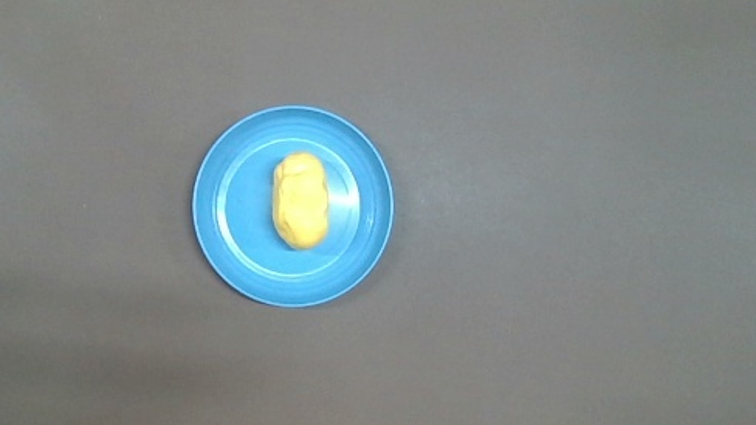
In this picture, how far from the camera is the potato?
Options: 22.1 in | 4.7 in | 10.2 in
22.1 in
How wide is the potato, for grasping purposes?
Options: 2.1 in | 3.3 in | 1.3 in | 5.2 in
2.1 in
how big is the potato lengthwise
Options: 32.6 in | 3.6 in | 7.5 in | 15.6 in
3.6 in
Can the hand, opened 5 in, get around the plate?
Options: Yes | No
No
Give me the depth of the plate.
Options: 46.1 in | 23.8 in
23.8 in
